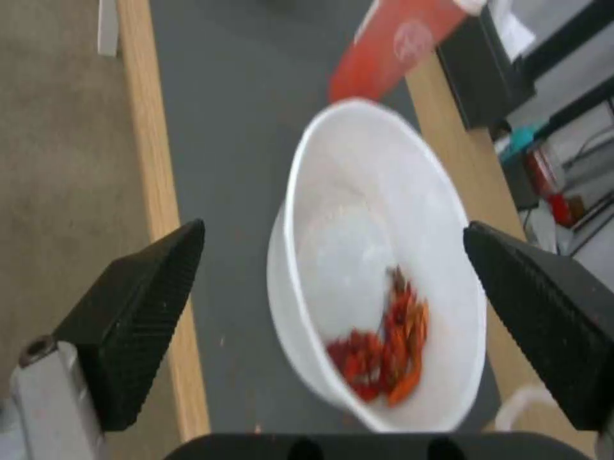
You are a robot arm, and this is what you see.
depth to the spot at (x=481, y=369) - 12 in
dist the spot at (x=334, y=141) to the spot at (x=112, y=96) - 41 in
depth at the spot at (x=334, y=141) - 13 in
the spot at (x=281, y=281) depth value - 10 in
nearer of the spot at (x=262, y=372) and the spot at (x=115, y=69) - the spot at (x=262, y=372)
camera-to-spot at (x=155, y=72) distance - 12 in
